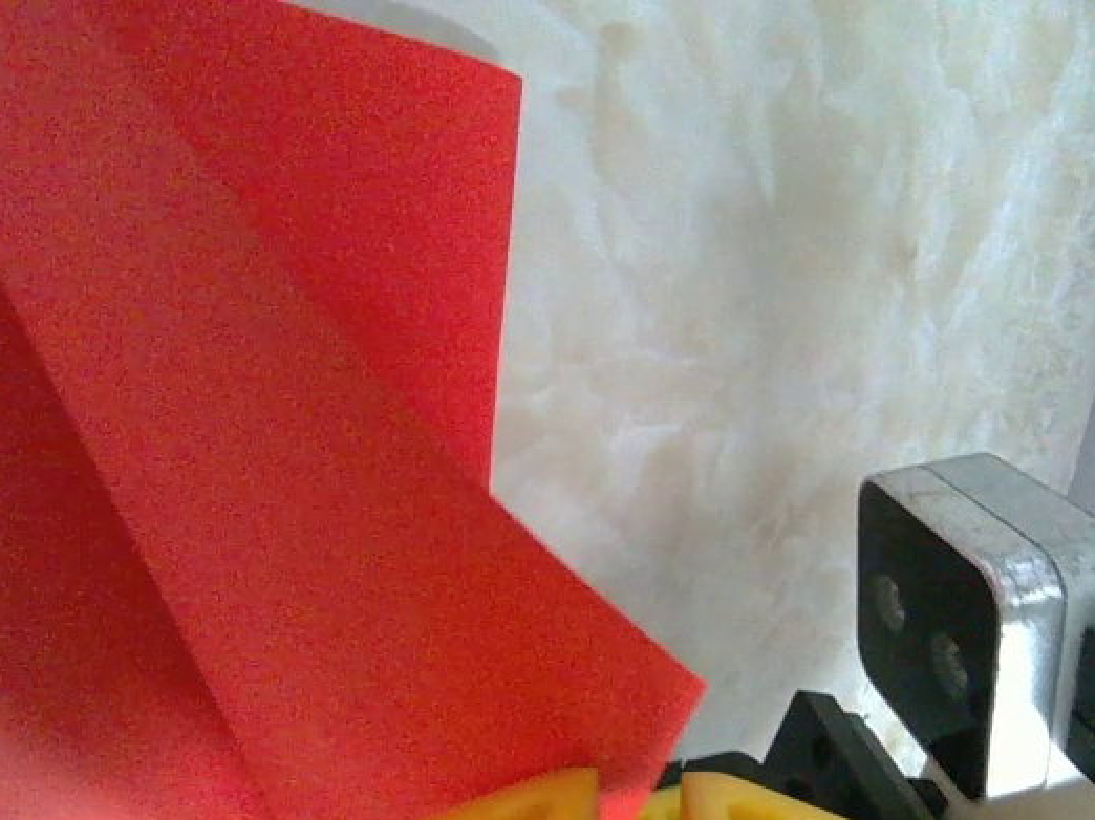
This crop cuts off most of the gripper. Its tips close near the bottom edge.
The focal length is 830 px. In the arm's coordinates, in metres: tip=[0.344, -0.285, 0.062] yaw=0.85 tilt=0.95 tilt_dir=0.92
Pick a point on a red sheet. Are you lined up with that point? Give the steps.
Red sheet: at (252, 527)
Going straight down, the gripper lands at: (386, 676)
Gap right in the picture ≈ -0.021 m
Gap up in the picture ≈ 0.035 m
Picture right, in the arm's axes = (cos(yaw), sin(yaw)) = (cos(0.85), sin(0.85)) = (0.660, 0.751)
Picture up, in the arm's axes = (-sin(yaw), cos(yaw)) = (-0.751, 0.660)
Move = gap right × picture right + gap up × picture up = -0.021 × (0.660, 0.751) + 0.035 × (-0.751, 0.660) = (-0.040, 0.007) m
New position = tip + move = (0.344, -0.285) + (-0.040, 0.007) = (0.304, -0.278) m
Distance to move = √((-0.040)² + 0.007²) = 0.041 m
Lined up (within 0.02 m)? 0.041 ≥ 0.02, so no
